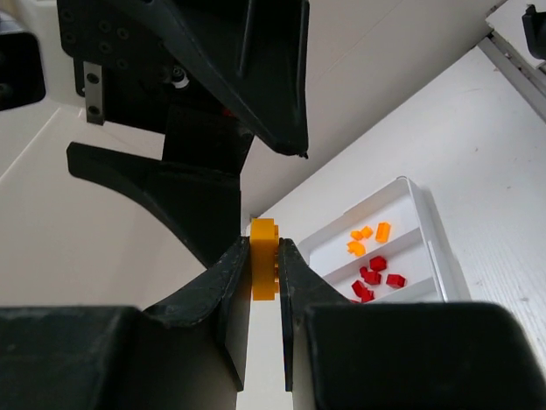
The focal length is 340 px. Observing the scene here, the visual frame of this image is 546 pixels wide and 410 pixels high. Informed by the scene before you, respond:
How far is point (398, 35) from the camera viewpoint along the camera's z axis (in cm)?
63.9

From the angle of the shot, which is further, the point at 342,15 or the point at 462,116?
the point at 342,15

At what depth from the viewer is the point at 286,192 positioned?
95.5 cm

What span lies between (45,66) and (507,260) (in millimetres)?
475

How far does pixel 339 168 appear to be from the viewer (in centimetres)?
77.0

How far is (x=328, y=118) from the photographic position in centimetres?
78.1

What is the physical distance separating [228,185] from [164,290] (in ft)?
1.904

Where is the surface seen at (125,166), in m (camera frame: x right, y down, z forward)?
(-0.083, -0.021, 0.193)

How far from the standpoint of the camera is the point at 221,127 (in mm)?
198

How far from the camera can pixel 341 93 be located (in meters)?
0.733

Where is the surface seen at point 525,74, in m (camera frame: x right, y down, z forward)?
(0.379, -0.196, 0.505)

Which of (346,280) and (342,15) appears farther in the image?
(342,15)

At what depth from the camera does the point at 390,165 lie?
64.1 centimetres

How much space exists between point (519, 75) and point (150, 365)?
2.121 ft

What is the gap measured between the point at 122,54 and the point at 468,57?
25.66 inches

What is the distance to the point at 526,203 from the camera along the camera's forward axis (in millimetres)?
412

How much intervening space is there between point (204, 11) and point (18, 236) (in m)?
0.618

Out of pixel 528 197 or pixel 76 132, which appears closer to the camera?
pixel 528 197

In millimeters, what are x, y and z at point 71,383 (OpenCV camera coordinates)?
(-17, 15, 29)

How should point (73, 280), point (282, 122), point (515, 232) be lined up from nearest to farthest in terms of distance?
point (282, 122) < point (515, 232) < point (73, 280)

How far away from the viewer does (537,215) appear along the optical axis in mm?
396

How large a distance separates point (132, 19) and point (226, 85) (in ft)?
0.247

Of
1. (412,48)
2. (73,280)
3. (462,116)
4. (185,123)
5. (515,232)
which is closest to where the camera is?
(185,123)
